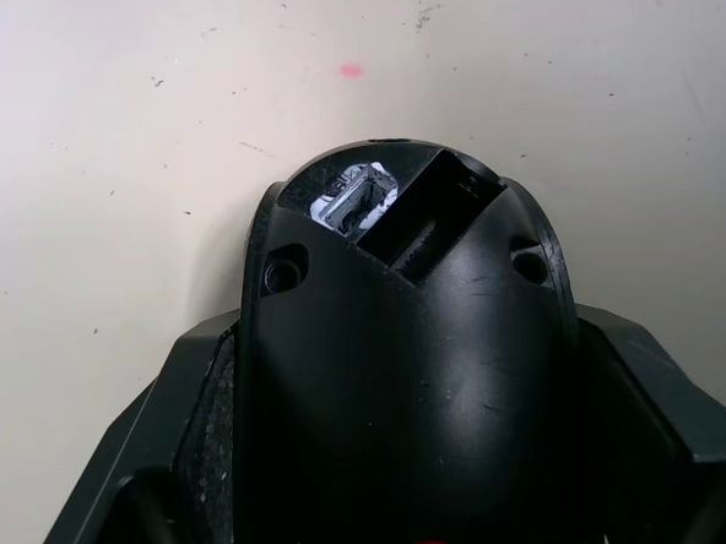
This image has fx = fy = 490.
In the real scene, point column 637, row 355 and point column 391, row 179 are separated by 4.9 cm, point to point.
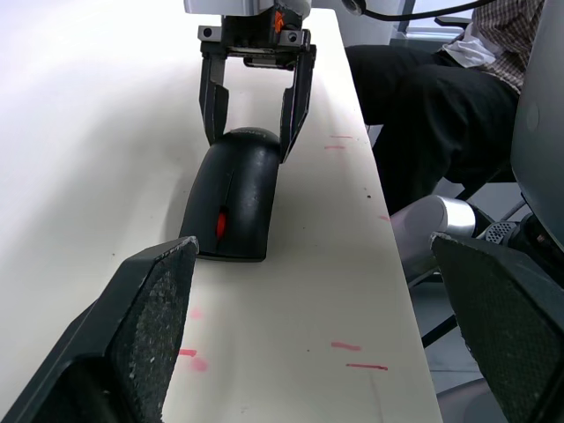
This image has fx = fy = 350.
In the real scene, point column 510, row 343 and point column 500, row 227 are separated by 36.1 cm, point to point.
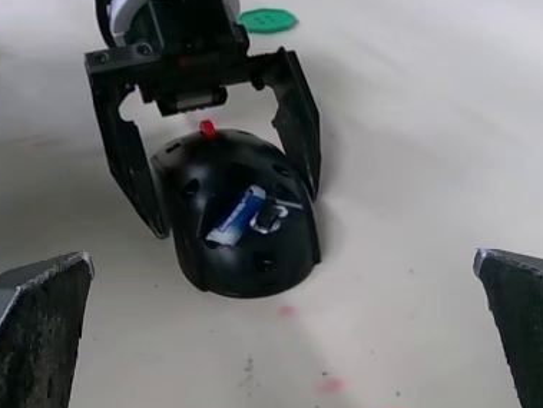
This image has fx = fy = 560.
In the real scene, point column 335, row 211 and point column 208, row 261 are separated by 7.3 cm, point to point.
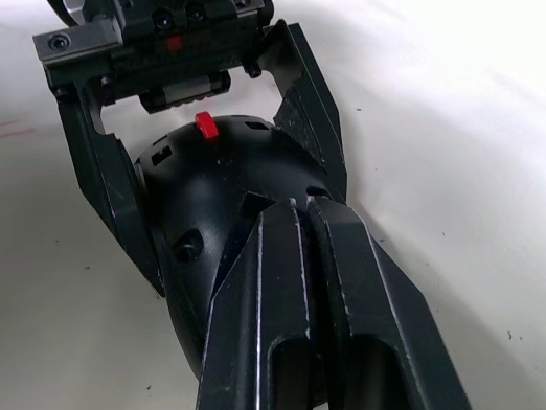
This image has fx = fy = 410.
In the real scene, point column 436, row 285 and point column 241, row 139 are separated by 7.8 cm, point to point.
